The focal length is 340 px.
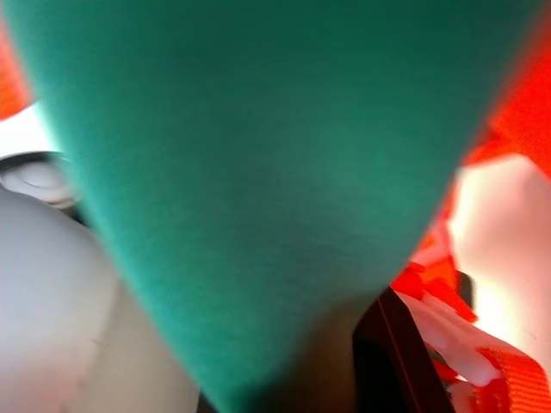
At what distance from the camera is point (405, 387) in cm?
5.8

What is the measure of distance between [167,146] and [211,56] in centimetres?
2.1

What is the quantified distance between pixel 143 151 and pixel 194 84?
1.7 centimetres

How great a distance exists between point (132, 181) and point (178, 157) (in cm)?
1.1

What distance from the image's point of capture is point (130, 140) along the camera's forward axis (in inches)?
2.72

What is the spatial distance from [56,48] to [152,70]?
0.02 m

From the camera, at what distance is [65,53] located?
0.07 meters

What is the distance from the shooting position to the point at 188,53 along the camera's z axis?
6.9cm

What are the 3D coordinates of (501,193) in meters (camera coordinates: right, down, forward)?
(0.152, -0.008, 0.221)

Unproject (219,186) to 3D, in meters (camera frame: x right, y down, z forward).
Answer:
(-0.010, -0.004, 0.066)

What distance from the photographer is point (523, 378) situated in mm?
98

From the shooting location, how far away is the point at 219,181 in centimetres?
6.6

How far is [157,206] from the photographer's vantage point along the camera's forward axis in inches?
2.64

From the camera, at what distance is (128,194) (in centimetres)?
6.9

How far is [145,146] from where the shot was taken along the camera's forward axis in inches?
2.70

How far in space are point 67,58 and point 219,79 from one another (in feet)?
0.10

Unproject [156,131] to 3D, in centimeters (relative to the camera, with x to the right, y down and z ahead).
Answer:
(-2.3, -1.5, 6.8)
